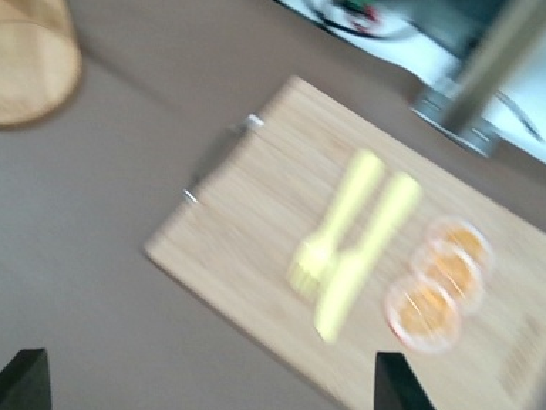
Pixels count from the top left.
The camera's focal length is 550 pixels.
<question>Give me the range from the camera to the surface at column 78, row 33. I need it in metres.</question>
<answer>I'd estimate 0.572 metres.</answer>
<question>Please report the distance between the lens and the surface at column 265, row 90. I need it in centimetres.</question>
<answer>The depth is 57.2 centimetres.</answer>
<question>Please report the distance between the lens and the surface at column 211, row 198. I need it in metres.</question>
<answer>Roughly 0.497 metres.</answer>
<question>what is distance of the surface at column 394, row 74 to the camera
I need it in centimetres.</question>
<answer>I'd say 60.0 centimetres.</answer>
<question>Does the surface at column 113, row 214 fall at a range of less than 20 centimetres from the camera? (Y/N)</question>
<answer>N.</answer>
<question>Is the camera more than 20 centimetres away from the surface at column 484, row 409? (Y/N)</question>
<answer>Y.</answer>
